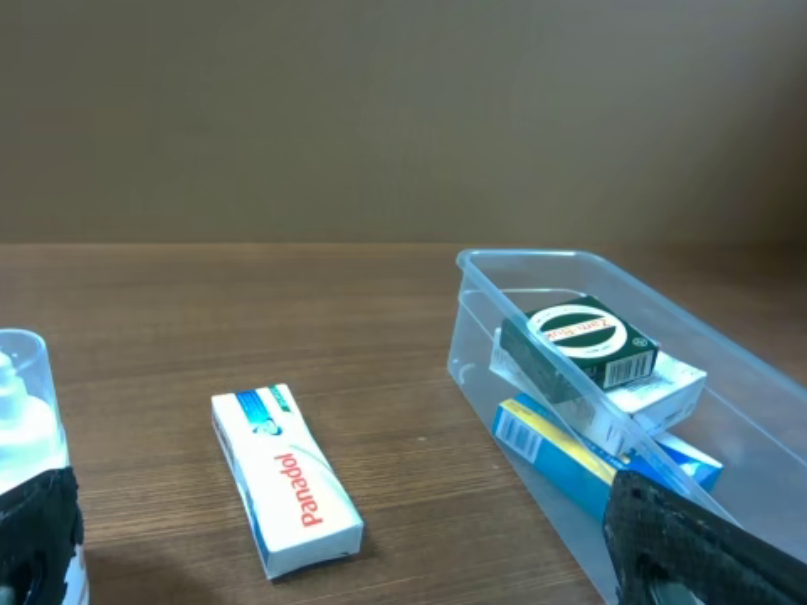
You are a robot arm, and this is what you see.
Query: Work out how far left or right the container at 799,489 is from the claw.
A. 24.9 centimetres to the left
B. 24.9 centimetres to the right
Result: B.
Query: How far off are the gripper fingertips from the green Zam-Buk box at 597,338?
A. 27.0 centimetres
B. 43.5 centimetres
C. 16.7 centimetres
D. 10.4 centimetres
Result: A.
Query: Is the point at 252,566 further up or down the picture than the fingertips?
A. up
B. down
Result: B.
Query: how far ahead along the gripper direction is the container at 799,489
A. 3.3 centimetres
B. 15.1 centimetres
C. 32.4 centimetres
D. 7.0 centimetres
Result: B.
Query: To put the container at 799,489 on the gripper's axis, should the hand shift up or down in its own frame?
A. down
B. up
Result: A.
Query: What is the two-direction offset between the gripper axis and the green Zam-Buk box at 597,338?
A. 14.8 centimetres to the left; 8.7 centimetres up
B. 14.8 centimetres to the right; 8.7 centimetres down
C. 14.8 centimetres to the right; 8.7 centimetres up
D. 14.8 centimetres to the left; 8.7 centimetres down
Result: B.
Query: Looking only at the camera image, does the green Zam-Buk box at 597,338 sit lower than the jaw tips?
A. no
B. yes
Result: A.
